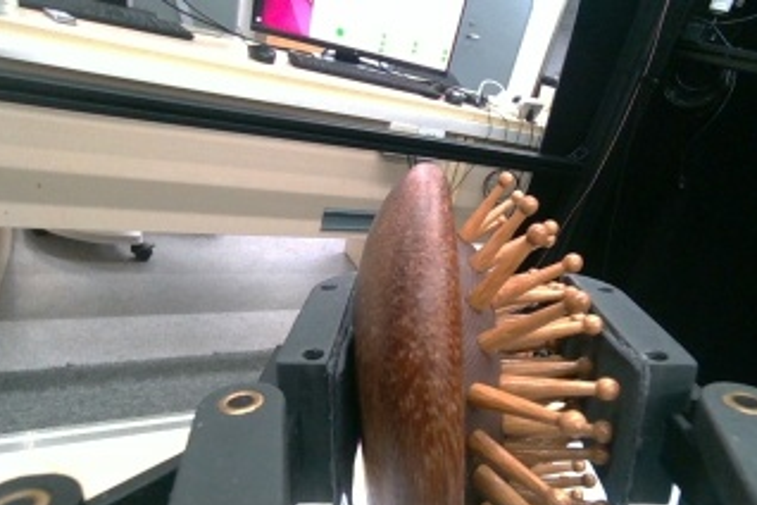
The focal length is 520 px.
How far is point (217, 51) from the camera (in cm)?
123.0
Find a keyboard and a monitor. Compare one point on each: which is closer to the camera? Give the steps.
Keyboard: pixel (136, 22), depth ≈ 121.9 cm
Monitor: pixel (401, 32), depth ≈ 156.5 cm
Depths: 121.9 < 156.5
Closer to the camera: keyboard
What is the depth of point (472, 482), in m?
0.084
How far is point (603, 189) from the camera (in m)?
1.296
